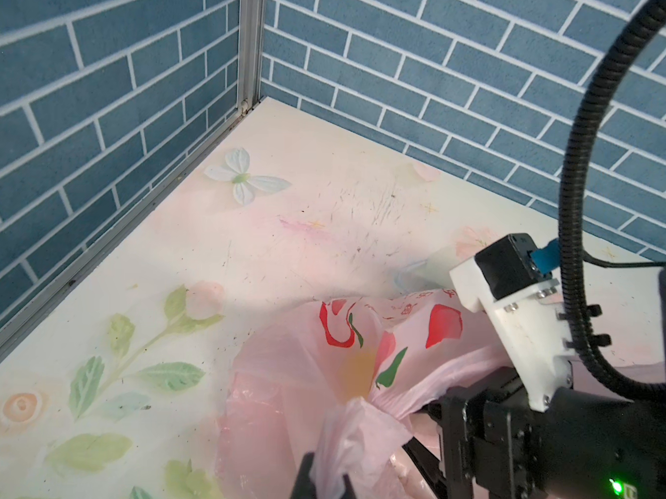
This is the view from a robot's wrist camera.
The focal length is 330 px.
**What is the true 3D distance from the spot at (386, 12) to the spot at (564, 422)?
A. 556 mm B. 2398 mm C. 1154 mm D. 268 mm**
A.

**What is the true 3D distance from the spot at (182, 121) to the spot at (131, 282)?
A. 152 mm B. 269 mm**
B.

**What is the true 3D distance from the spot at (221, 475) to the spot at (203, 456)?
A. 21 mm B. 46 mm C. 98 mm**
A.

**Seen from the camera, which is farther off, the spot at (221, 475) or the spot at (386, 12)?
A. the spot at (386, 12) B. the spot at (221, 475)**
A.

